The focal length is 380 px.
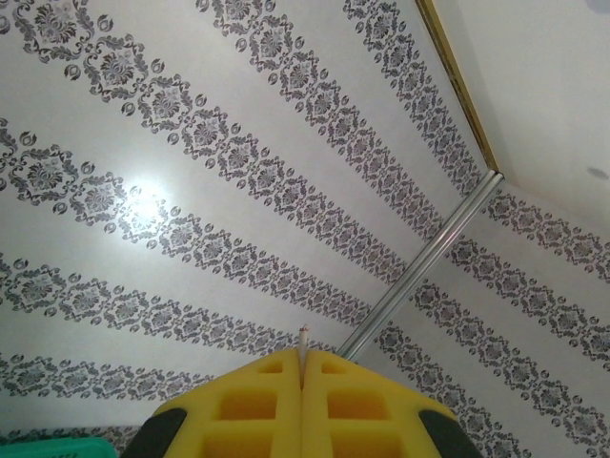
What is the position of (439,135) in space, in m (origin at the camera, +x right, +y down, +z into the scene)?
(0.274, -0.186, 0.724)

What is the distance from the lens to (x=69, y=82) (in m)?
0.358

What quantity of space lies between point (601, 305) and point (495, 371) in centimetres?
22.9

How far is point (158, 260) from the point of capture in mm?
519

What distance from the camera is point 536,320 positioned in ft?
2.425

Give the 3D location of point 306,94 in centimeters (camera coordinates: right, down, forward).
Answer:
(1.1, -18.8, 51.4)

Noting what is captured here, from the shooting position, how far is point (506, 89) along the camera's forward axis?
0.581m

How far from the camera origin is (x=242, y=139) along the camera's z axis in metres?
0.496

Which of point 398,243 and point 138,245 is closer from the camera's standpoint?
point 138,245

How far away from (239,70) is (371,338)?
0.701m

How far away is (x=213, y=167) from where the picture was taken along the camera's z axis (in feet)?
1.615

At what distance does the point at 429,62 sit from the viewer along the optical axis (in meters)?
0.610

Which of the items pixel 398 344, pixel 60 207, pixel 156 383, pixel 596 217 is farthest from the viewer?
pixel 398 344

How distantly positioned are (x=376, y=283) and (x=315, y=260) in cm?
22.8

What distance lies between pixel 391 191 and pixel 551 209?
0.363 m

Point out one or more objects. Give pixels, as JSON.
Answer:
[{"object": "pale cable", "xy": [303, 337]}]

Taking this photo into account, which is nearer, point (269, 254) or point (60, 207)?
point (60, 207)

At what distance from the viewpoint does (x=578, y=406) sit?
2.162 feet
